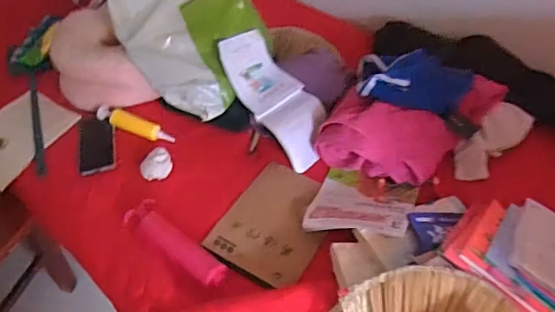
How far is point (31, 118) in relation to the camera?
1065 millimetres

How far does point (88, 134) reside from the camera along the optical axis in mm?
1048

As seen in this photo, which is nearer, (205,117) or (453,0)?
(205,117)

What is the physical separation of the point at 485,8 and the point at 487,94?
267mm

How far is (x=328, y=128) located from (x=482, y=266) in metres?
0.385

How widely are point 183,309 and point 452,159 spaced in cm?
59.0

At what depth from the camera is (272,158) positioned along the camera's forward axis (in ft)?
3.409

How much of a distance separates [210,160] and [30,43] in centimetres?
56.4

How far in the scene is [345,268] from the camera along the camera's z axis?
82.6 cm

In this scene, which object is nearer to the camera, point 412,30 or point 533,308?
point 533,308

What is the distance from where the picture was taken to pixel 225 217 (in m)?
0.937

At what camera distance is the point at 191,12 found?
3.425 feet

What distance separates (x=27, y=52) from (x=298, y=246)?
0.810m

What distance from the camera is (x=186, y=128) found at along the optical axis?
1064 millimetres

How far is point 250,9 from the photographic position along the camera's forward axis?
1.063m

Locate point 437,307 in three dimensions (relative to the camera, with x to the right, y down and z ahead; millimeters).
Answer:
(235, 222, 745)

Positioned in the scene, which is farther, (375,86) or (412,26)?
(412,26)

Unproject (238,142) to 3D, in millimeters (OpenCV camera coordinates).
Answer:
(-82, -27, 1059)

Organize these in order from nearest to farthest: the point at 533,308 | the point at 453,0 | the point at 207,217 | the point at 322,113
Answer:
the point at 533,308
the point at 207,217
the point at 322,113
the point at 453,0

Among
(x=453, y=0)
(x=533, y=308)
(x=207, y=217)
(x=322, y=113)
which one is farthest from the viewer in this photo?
(x=453, y=0)

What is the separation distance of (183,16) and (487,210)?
0.706m

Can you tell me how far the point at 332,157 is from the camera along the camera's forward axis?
1020 millimetres

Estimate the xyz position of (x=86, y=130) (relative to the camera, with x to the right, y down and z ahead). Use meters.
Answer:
(-0.399, -0.053, 1.054)
